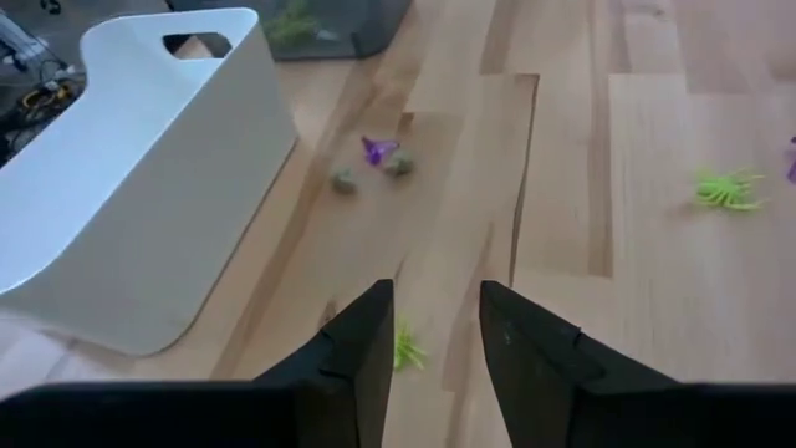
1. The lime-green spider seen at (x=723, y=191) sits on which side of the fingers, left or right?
right
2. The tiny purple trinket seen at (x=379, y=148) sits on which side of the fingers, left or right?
left
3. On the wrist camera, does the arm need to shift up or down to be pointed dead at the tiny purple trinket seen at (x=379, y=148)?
up
